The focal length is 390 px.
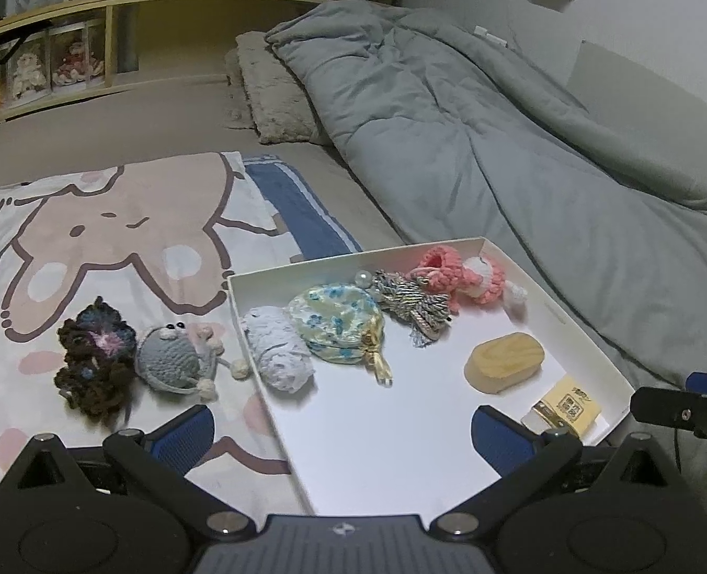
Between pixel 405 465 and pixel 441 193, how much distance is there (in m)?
0.373

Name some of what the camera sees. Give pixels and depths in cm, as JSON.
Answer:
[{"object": "pink crochet toy", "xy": [459, 276], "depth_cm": 38.9}, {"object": "fuzzy pillow", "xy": [271, 93], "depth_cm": 74.4}, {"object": "cartoon blanket", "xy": [82, 229], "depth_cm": 40.7}, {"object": "pale crochet roll", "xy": [278, 349], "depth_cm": 28.5}, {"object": "floral pouch", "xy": [339, 321], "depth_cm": 33.9}, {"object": "grey crochet mouse", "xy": [174, 357], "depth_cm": 27.0}]

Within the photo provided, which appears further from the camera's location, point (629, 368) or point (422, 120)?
point (422, 120)

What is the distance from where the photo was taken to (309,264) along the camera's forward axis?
0.367 meters

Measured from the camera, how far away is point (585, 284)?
0.374 meters

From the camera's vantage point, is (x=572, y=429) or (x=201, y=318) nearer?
(x=572, y=429)

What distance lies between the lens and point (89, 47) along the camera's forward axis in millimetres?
742

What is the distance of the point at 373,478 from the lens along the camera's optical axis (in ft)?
0.849

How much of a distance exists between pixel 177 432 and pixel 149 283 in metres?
0.311

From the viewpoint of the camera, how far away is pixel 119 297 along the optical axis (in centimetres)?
34.5

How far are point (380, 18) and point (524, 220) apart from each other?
2.230 ft

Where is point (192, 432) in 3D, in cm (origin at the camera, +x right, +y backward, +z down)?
(-5.3, -11.3, 4.7)

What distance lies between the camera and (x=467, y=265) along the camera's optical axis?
1.348ft

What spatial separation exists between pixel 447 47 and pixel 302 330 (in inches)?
30.26

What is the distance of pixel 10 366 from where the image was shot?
0.248m

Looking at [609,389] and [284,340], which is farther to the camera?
[609,389]

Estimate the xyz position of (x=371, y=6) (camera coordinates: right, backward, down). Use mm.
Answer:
(51, -799, -718)

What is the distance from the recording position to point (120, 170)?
512 millimetres
